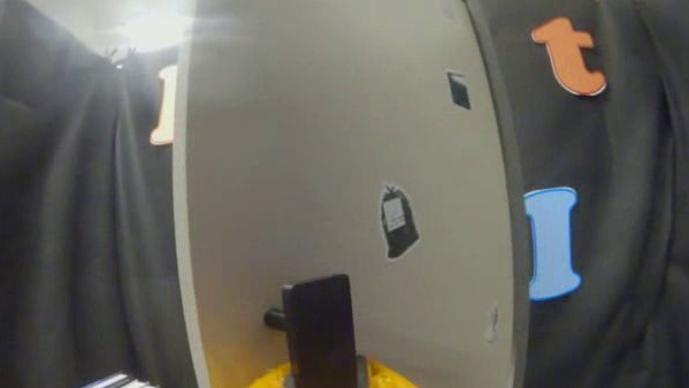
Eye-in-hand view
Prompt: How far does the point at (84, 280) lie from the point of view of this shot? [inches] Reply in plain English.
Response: In camera coordinates, the point at (84, 280) has a depth of 30.3 inches.

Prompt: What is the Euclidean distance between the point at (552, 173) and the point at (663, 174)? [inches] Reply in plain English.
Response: A string stretched from the point at (552, 173) to the point at (663, 174) would measure 13.5 inches.

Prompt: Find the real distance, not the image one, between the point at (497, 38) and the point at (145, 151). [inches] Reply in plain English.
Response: A string stretched from the point at (497, 38) to the point at (145, 151) would measure 39.2 inches.

